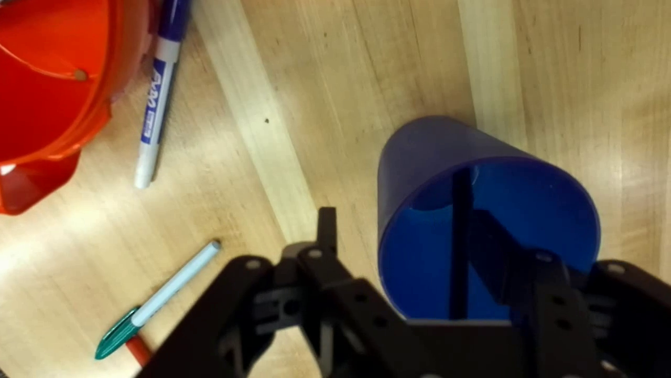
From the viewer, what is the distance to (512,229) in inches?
7.51

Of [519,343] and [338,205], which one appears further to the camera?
[338,205]

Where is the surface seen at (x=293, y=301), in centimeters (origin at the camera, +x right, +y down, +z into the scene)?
(-1.3, 3.4, 11.5)

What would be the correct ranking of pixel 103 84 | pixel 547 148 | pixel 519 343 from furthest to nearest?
pixel 547 148 > pixel 103 84 > pixel 519 343

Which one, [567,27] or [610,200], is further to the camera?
[610,200]

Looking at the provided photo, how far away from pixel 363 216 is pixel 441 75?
9.6 cm

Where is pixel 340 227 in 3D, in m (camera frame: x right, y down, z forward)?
(0.003, 0.025, 0.249)

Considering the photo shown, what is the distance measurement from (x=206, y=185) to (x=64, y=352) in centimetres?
19.2

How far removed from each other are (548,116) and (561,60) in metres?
0.031

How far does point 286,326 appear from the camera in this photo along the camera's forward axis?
0.384ft

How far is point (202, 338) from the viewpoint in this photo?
0.086 metres

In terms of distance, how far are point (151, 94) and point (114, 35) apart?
73 mm

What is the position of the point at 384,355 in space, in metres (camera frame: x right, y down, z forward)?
(0.009, 0.032, 0.073)

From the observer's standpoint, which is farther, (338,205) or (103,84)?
(338,205)

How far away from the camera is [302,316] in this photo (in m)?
0.118

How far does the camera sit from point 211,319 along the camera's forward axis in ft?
0.299

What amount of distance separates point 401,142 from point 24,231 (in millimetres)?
251

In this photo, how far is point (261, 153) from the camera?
23.0cm

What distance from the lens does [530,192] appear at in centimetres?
17.9

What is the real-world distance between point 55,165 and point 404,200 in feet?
0.569

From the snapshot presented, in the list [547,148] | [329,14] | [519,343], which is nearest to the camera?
[519,343]

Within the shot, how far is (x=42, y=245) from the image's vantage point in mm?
257

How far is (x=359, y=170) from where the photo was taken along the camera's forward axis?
0.233 metres
